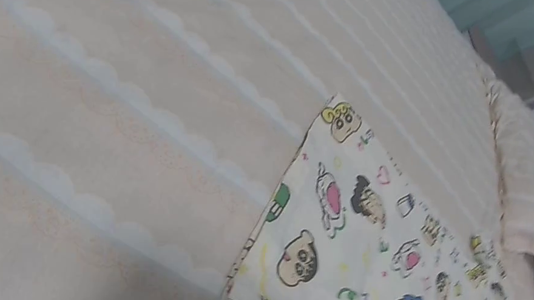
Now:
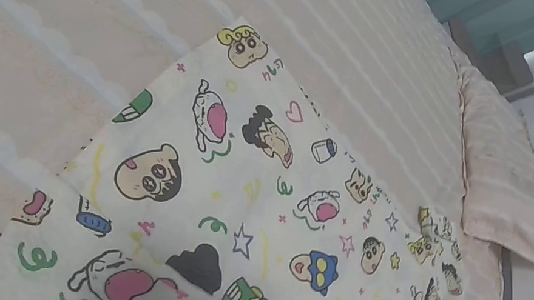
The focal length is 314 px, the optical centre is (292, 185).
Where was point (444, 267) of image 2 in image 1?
[492, 286]
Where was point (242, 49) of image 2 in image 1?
[341, 124]
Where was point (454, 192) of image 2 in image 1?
[494, 213]
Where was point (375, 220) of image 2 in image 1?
[443, 257]
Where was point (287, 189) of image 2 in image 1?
[385, 247]
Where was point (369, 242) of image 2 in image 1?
[440, 277]
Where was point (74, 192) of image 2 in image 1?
[254, 293]
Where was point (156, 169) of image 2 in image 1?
[301, 254]
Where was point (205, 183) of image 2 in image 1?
[333, 258]
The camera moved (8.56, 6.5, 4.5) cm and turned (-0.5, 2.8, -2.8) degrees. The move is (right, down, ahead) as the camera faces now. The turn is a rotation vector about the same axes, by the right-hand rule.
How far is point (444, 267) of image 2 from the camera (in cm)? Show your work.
Same point in image 1: (492, 286)
Lens distortion: too large to triangulate
Depth ≈ 49.1 cm
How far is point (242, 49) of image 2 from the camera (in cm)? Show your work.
Same point in image 1: (341, 124)
Lens distortion: too large to triangulate
Depth ≈ 28.2 cm
